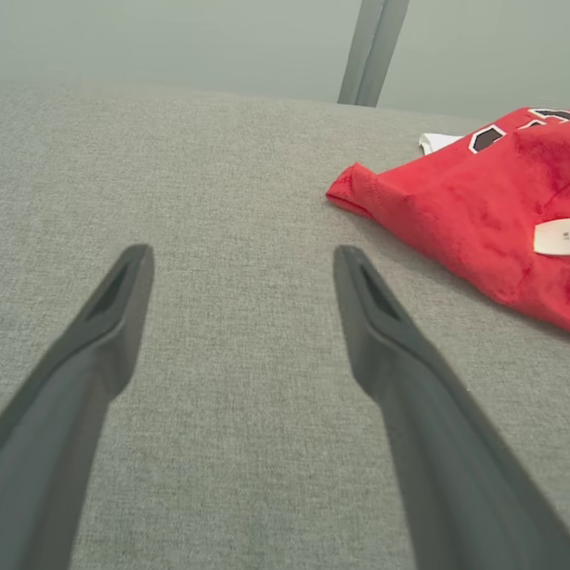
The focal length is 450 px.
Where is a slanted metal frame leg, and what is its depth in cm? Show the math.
Position in the image: (371, 39)
Opposite edges: (361, 2), (405, 14)
Span in pixels = sqrt((405 - 361)^2 + (14 - 2)^2) = 46 px
Real span ≈ 7.4 cm
Depth = focal length * real span / span in pixels = 450 * 7.4 / 46 = 72.4 cm
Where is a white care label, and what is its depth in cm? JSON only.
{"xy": [565, 237], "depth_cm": 24.8}
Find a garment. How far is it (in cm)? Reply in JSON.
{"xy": [557, 164], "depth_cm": 27.1}
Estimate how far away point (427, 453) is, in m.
0.06
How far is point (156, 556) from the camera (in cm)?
16.0
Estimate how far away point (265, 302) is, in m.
0.24
